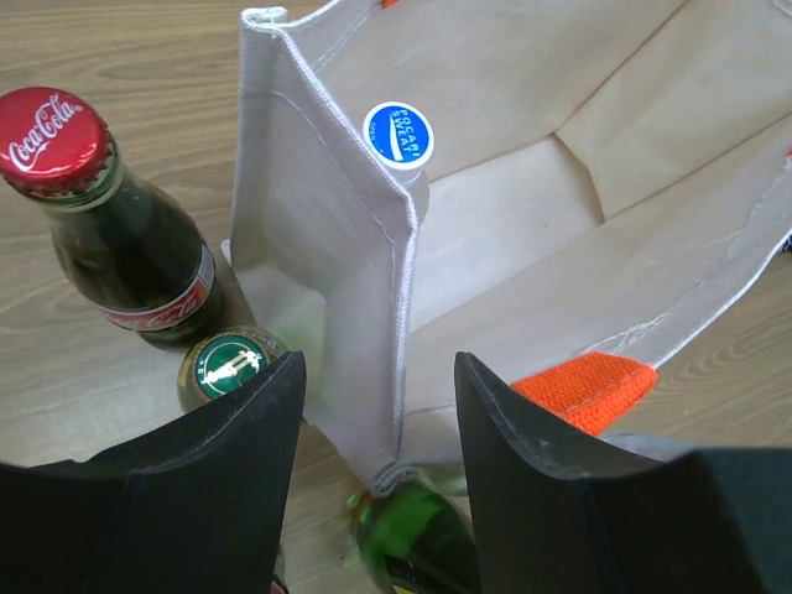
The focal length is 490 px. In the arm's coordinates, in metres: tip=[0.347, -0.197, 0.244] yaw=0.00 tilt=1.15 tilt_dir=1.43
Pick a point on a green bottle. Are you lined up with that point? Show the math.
Green bottle: pixel (413, 538)
Spot straight below the gripper: (303, 403)
Offset right in the image ~ 0.051 m
Offset up in the image ~ -0.076 m
Image right, in the arm's axes = (cos(yaw), sin(yaw)) = (cos(0.00), sin(0.00)) = (1.000, 0.000)
Image up, in the arm's axes = (-sin(yaw), cos(yaw)) = (0.000, 1.000)
Move = offset right * image right + offset up * image up = 0.051 * (1.000, 0.000) + (-0.076) * (0.000, 1.000) = (0.051, -0.076) m
New position = tip + move = (0.347, -0.197) + (0.051, -0.076) = (0.398, -0.273) m
Length of the move = sqrt(0.051**2 + (-0.076)**2) = 0.092 m
Lined up (within 0.02 m)? 0.092 >= 0.02, so no
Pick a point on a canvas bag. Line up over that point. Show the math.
Canvas bag: pixel (609, 170)
Spot straight below the gripper: (303, 403)
Offset right in the image ~ 0.241 m
Offset up in the image ~ 0.192 m
Image right, in the arm's axes = (cos(yaw), sin(yaw)) = (cos(0.00), sin(0.00)) = (1.000, 0.000)
Image up, in the arm's axes = (-sin(yaw), cos(yaw)) = (0.000, 1.000)
Move = offset right * image right + offset up * image up = 0.241 * (1.000, 0.000) + 0.192 * (0.000, 1.000) = (0.241, 0.192) m
New position = tip + move = (0.347, -0.197) + (0.241, 0.192) = (0.588, -0.005) m
Length of the move = sqrt(0.241**2 + 0.192**2) = 0.308 m
Already lined up (within 0.02 m)? 0.308 >= 0.02, so no
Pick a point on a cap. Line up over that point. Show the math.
Cap: pixel (56, 149)
Spot straight below the gripper: (303, 403)
Offset right in the image ~ -0.087 m
Offset up in the image ~ 0.047 m
Image right, in the arm's axes = (cos(yaw), sin(yaw)) = (cos(0.00), sin(0.00)) = (1.000, 0.000)
Image up, in the arm's axes = (-sin(yaw), cos(yaw)) = (0.000, 1.000)
Move = offset right * image right + offset up * image up = -0.087 * (1.000, 0.000) + 0.047 * (0.000, 1.000) = (-0.087, 0.047) m
New position = tip + move = (0.347, -0.197) + (-0.087, 0.047) = (0.260, -0.150) m
Length of the move = sqrt((-0.087)**2 + 0.047**2) = 0.099 m
Already lined up (within 0.02 m)? 0.099 >= 0.02, so no
